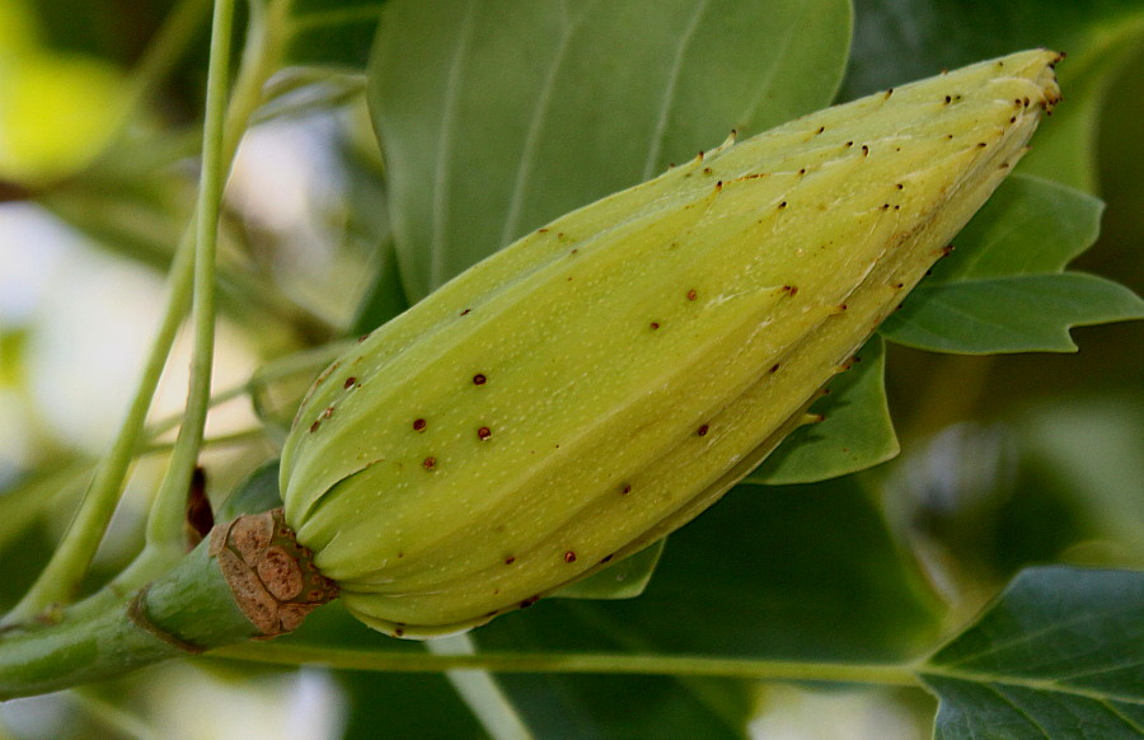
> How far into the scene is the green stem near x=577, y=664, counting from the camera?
Somewhere near 4 inches.
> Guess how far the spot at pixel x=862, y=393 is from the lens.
About 4 inches.
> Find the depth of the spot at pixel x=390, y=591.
Maybe 3 inches.
